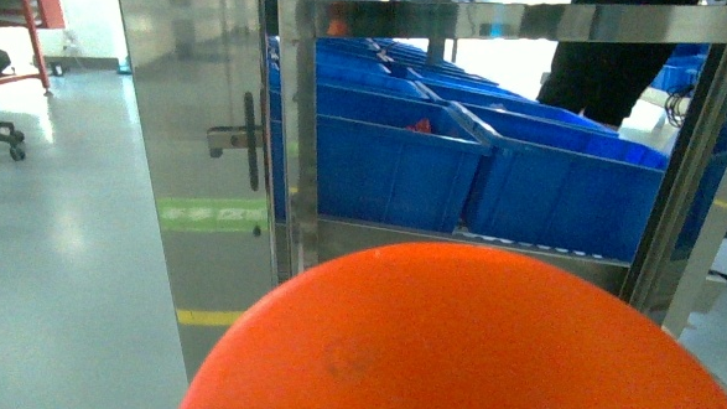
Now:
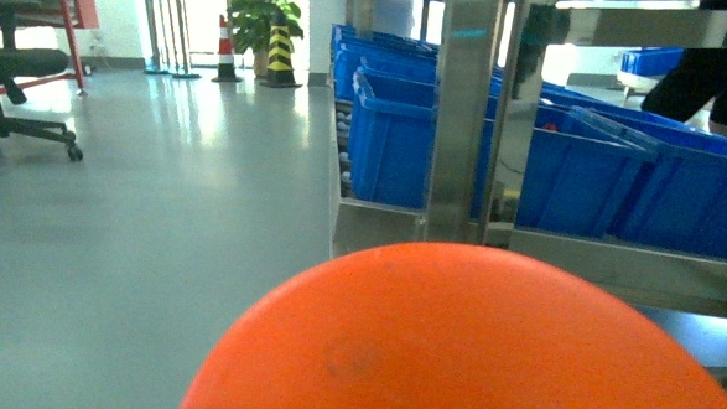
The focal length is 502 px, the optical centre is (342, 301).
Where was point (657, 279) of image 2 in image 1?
hidden
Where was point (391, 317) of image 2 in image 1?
moved
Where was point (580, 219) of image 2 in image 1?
[426, 214]
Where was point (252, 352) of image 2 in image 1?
on the gripper
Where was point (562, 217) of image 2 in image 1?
[408, 211]
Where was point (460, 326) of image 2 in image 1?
moved
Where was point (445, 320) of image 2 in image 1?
moved
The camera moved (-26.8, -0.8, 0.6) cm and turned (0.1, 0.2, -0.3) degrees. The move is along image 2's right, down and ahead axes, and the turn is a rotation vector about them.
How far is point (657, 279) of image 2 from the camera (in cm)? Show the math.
Match in image 1: hidden, so can't triangulate
Estimated depth ≈ 86.7 cm
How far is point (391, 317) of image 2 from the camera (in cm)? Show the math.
Match in image 1: it moved, so can't triangulate
Estimated depth ≈ 7.6 cm
